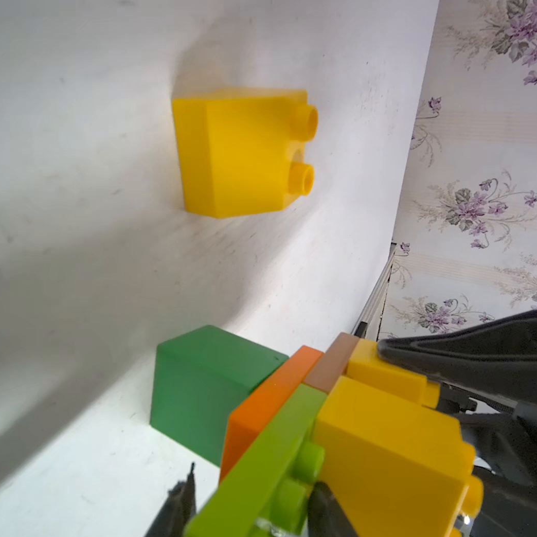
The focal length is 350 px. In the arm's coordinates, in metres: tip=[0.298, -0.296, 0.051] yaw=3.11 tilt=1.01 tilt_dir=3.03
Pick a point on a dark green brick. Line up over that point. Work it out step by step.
Dark green brick: pixel (200, 391)
Going straight down, the gripper lands at: (126, 420)
Offset right in the image ≈ 0.019 m
Offset up in the image ≈ 0.007 m
Image right, in the arm's axes = (cos(yaw), sin(yaw)) = (cos(3.11), sin(3.11)) = (-1.000, 0.032)
Image up, in the arm's axes = (-sin(yaw), cos(yaw)) = (-0.032, -1.000)
Move = offset right × image right + offset up × image up = 0.019 × (-1.000, 0.032) + 0.007 × (-0.032, -1.000) = (-0.019, -0.006) m
Goal = tip + move = (0.298, -0.296) + (-0.019, -0.006) = (0.279, -0.302) m
Length of the move = √((-0.019)² + (-0.006)²) = 0.01992 m
Lined up before the move (within 0.02 m)? 0.01992 < 0.02, so yes
